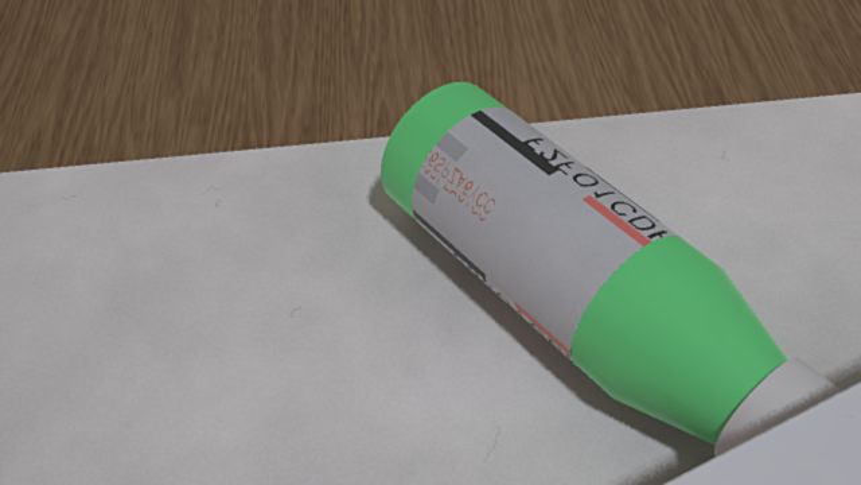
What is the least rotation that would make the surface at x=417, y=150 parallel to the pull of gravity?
About 45 deg

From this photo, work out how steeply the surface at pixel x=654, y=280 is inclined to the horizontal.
About 11 deg

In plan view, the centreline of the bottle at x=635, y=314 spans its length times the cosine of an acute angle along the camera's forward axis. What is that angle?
About 35 deg

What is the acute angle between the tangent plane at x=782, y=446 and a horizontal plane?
About 0 deg

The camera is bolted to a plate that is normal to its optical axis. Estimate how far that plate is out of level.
About 41 deg

